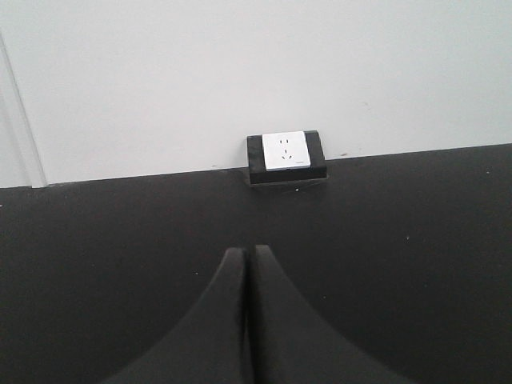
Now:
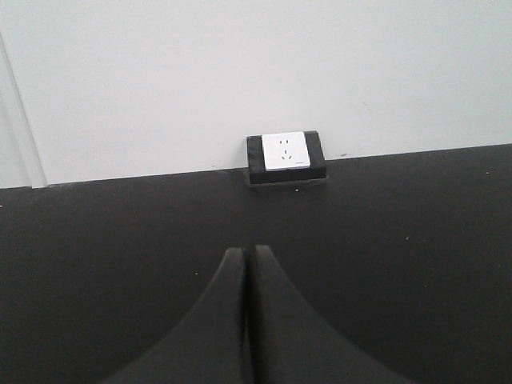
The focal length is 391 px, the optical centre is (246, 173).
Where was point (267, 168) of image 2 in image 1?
[267, 168]
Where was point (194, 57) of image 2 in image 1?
[194, 56]
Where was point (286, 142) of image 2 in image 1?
[286, 141]
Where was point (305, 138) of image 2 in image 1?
[305, 137]
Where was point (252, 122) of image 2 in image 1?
[252, 122]
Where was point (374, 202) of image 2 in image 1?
[375, 202]
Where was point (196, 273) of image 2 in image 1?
[196, 273]
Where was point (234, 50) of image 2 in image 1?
[234, 49]
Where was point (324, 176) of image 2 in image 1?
[324, 176]
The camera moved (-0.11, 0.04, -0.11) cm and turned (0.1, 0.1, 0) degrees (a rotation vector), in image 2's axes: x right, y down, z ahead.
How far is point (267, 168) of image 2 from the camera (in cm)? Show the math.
Match in image 1: (267, 168)
Lens distortion: small
Corrected for the turn = (267, 168) rotated by (-0.1, -0.1, 0) degrees = (266, 169)
Disparity in x = 266 - 267 = -1 px, too small to triangulate
Depth by eye ≈ 75.1 cm
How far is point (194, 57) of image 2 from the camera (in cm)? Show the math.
Match in image 1: (194, 56)
Lens distortion: small
Corrected for the turn = (194, 56) rotated by (-0.1, -0.1, 0) degrees = (193, 57)
Disparity in x = 193 - 194 = -1 px, too small to triangulate
Depth by eye ≈ 74.8 cm
